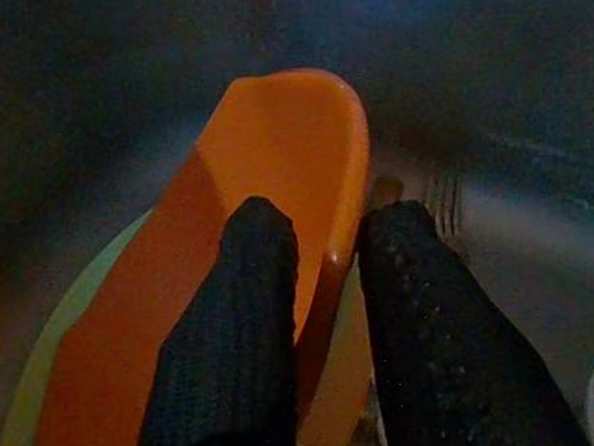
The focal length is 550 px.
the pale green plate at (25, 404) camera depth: 24 centimeters
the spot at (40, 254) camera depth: 27 centimeters
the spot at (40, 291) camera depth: 27 centimeters
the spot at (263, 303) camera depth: 7 centimeters
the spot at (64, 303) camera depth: 27 centimeters
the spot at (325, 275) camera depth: 10 centimeters
